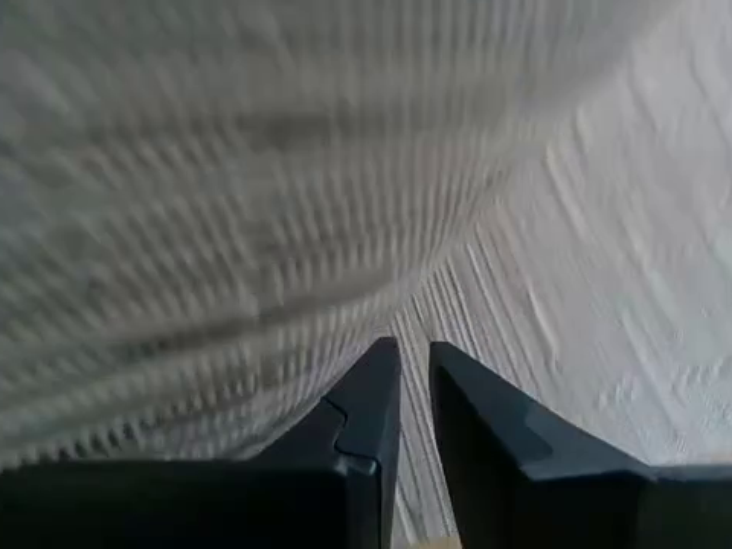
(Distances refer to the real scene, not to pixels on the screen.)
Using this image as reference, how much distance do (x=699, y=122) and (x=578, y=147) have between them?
0.042 metres

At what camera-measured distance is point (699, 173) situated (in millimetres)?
151

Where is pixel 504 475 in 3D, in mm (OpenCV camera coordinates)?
(18, 26, 63)

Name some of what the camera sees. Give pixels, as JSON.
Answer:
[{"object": "placemat", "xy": [414, 330]}]

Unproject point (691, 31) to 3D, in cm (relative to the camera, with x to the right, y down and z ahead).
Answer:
(11.9, -8.9, 17.8)

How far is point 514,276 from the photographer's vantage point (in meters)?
0.140

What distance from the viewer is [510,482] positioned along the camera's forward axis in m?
0.060

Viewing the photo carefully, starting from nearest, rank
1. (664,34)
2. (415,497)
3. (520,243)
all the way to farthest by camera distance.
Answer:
(415,497) < (520,243) < (664,34)

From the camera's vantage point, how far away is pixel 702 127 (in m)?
0.159

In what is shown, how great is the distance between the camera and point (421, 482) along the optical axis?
0.383ft

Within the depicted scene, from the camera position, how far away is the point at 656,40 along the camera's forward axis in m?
0.176

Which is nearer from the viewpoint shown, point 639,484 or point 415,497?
point 639,484

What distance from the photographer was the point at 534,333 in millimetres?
133

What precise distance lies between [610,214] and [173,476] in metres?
0.146

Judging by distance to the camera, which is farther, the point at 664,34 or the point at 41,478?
the point at 664,34

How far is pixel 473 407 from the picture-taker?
7.3 centimetres

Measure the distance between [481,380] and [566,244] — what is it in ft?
0.254

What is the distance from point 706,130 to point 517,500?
154 millimetres
